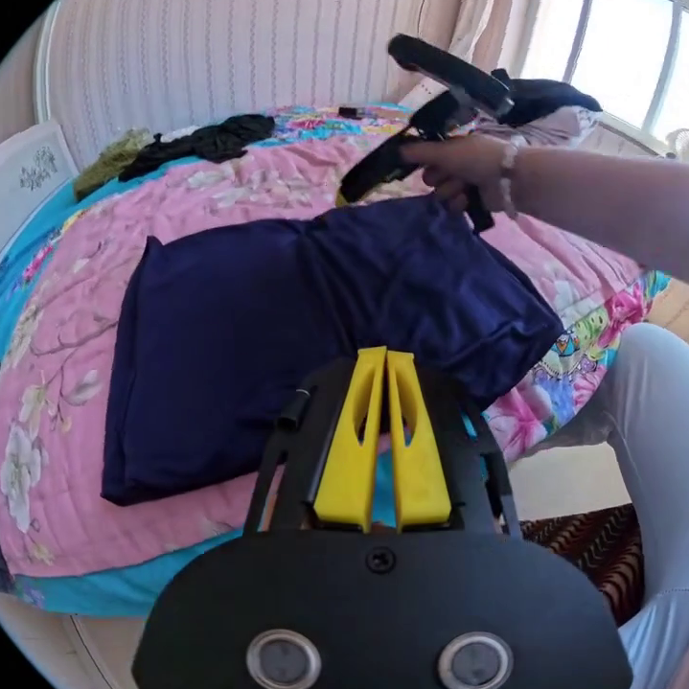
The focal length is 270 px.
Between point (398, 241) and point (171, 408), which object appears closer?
point (171, 408)

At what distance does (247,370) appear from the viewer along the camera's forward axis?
24.0 cm

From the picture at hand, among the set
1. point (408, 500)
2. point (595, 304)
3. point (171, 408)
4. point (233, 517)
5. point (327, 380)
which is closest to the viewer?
point (408, 500)

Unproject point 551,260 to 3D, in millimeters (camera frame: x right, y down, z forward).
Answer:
(334, -144, 346)

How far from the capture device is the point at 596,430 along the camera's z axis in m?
0.335

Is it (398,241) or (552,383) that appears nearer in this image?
(552,383)

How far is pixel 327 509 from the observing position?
6.1cm

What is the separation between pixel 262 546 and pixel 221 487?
0.585ft

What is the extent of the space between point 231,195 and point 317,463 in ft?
1.860

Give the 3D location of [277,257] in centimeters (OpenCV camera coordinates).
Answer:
(-8.7, -10.9, 33.2)

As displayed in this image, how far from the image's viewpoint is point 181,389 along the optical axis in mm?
228

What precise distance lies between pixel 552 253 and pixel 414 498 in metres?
0.490

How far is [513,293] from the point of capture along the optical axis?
0.281m

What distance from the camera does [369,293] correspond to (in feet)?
0.947

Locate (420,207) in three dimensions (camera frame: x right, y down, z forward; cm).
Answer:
(12.0, -23.2, 41.0)

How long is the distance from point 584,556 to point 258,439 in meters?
0.462

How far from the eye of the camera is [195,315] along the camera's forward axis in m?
0.274

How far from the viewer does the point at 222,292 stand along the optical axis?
29.4cm

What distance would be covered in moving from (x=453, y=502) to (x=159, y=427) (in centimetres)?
24.8

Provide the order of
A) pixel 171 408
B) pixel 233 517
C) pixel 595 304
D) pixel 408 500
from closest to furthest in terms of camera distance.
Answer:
1. pixel 408 500
2. pixel 233 517
3. pixel 171 408
4. pixel 595 304

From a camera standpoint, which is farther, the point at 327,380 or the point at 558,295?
the point at 558,295

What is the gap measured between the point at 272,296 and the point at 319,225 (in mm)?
161

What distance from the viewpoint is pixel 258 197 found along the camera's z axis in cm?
46.6
